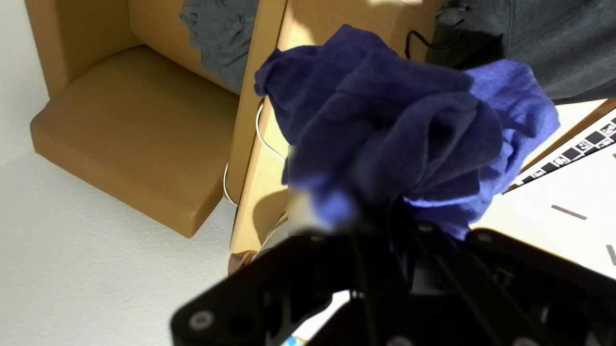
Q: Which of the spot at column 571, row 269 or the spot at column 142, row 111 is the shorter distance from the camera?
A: Comparing how far the spot at column 571, row 269 and the spot at column 142, row 111 are from the camera, the nearer is the spot at column 571, row 269.
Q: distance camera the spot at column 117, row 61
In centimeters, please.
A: The depth of the spot at column 117, row 61 is 117.8 cm.
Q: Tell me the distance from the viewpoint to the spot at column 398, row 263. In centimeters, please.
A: The depth of the spot at column 398, row 263 is 9.9 cm.
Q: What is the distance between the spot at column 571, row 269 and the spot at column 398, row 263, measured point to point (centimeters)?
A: The straight-line distance between the spot at column 571, row 269 and the spot at column 398, row 263 is 5.1 cm.
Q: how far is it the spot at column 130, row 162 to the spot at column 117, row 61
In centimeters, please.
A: The spot at column 130, row 162 and the spot at column 117, row 61 sit about 39.5 cm from each other.
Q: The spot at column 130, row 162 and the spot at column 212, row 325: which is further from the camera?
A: Between the spot at column 130, row 162 and the spot at column 212, row 325, the one lying at greater depth is the spot at column 130, row 162.
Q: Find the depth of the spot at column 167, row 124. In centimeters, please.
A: The distance from the camera to the spot at column 167, row 124 comes out to 109.3 cm.
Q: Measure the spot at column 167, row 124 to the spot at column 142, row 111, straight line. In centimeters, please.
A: A string stretched from the spot at column 167, row 124 to the spot at column 142, row 111 would measure 8.9 cm.
